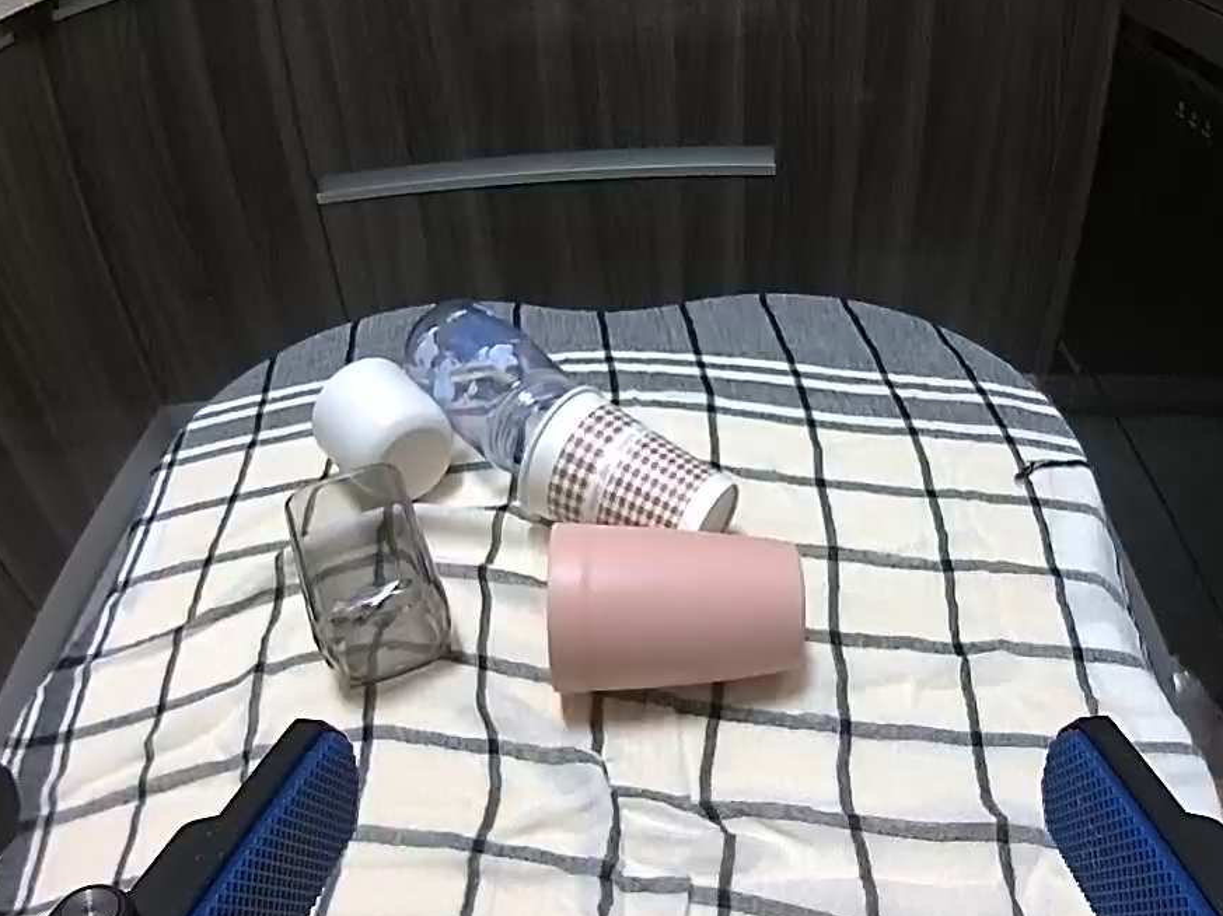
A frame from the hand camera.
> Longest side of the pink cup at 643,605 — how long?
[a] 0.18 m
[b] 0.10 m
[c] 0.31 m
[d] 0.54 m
b
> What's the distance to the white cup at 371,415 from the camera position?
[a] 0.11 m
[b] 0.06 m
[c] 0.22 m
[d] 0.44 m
d
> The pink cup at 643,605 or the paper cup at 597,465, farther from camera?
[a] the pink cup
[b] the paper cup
b
